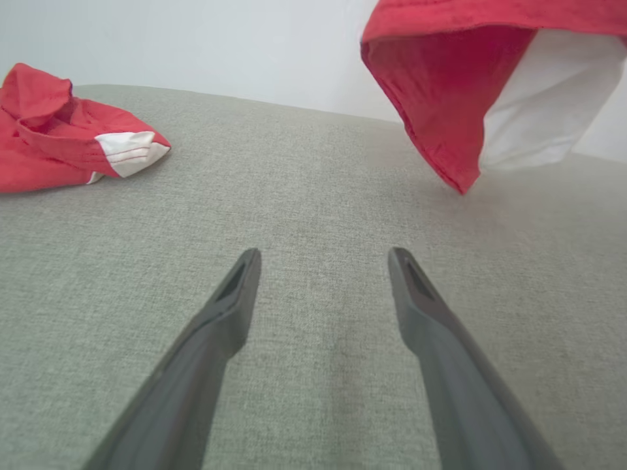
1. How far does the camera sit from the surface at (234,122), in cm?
About 32.8cm.
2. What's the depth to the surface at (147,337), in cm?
It's about 15.0cm away.
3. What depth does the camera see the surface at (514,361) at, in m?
Its depth is about 0.158m.
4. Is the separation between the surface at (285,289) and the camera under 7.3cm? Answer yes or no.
no
